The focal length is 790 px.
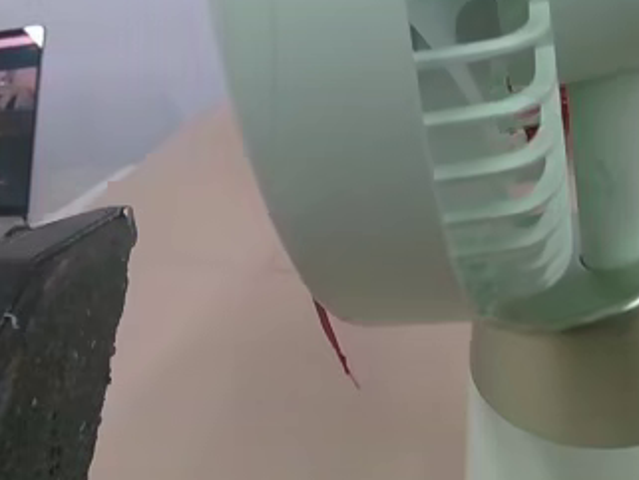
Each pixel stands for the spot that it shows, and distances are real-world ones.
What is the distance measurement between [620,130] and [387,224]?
2.71 inches

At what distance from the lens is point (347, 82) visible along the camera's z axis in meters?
0.102

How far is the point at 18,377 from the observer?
6.9cm

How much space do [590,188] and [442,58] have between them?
0.243 ft

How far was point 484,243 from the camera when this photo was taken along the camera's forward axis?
0.127m

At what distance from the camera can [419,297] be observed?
0.132 m

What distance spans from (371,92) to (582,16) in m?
0.054

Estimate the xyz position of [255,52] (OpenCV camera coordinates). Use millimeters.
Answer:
(-8, -25, 102)

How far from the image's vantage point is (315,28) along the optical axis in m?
0.100

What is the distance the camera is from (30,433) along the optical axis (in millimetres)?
72

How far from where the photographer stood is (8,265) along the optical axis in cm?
7.6

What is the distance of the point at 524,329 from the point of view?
17.9 cm

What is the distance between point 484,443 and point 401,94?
0.430ft

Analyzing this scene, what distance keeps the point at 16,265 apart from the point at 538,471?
0.153 m

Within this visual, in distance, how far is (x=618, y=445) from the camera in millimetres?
180

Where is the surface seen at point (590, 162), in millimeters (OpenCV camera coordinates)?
(58, -17, 163)

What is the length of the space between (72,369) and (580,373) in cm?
12.7

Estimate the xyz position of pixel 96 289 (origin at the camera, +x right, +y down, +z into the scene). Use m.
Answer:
(-0.025, 0.005, 0.091)
